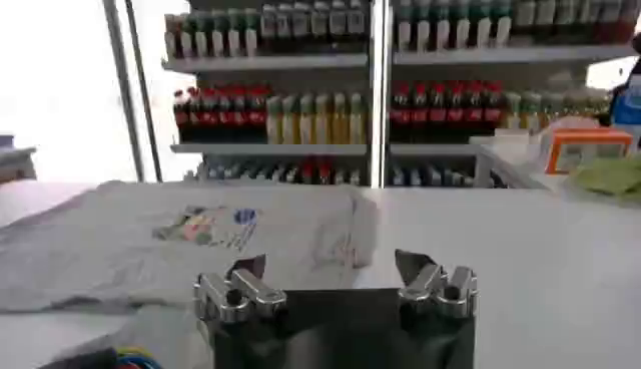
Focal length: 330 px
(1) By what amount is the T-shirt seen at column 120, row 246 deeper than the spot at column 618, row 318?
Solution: 135 millimetres
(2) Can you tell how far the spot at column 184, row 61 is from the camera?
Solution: 1428 millimetres
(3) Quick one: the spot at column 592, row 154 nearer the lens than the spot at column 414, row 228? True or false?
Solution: False
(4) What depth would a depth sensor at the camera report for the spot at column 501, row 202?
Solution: 545 millimetres
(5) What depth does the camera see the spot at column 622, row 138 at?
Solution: 656 millimetres
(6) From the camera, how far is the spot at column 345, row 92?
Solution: 1365 millimetres
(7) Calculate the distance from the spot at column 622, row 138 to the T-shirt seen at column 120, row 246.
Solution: 912 millimetres
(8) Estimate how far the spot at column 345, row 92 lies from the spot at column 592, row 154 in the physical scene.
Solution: 900 millimetres
